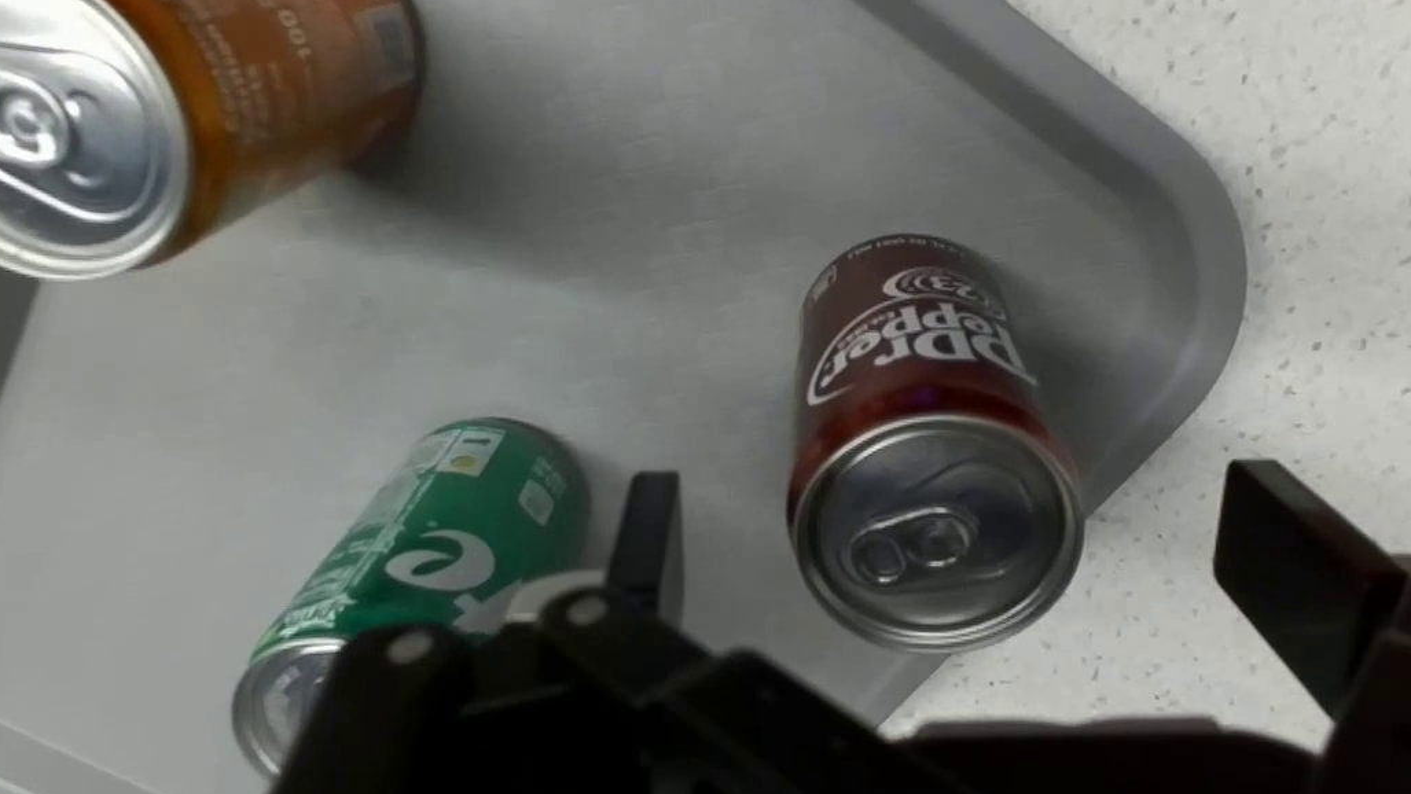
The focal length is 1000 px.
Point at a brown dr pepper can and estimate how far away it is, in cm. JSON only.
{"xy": [933, 491], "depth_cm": 18.3}
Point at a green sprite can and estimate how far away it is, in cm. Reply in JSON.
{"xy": [469, 529], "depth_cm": 24.8}
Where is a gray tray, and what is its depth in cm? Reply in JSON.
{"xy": [731, 96], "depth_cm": 25.8}
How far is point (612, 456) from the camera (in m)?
0.307
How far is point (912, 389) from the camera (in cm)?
18.4
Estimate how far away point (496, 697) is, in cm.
10.6
